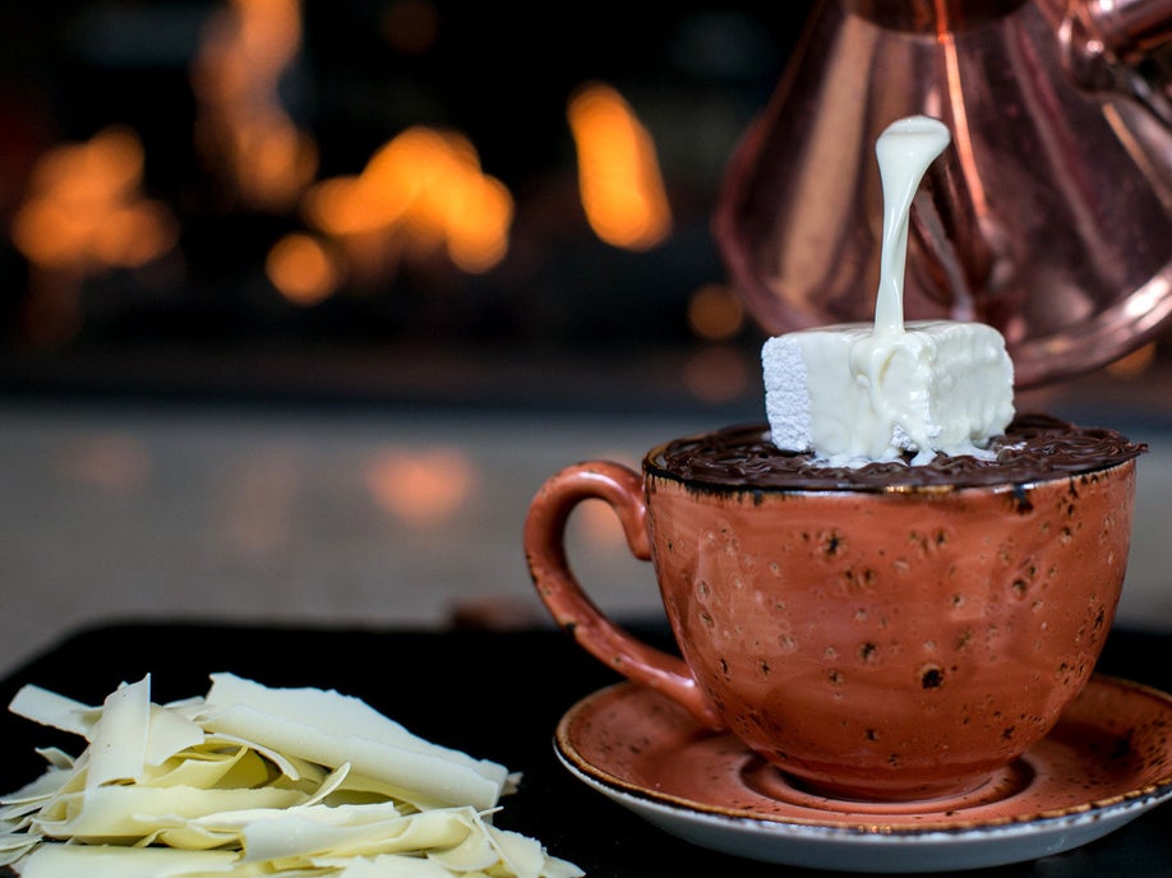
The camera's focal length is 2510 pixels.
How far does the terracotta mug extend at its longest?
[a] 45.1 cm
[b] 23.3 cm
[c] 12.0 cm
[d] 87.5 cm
[c] 12.0 cm
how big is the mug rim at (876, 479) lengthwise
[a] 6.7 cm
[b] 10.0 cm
[b] 10.0 cm
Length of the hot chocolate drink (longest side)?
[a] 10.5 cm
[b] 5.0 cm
[a] 10.5 cm
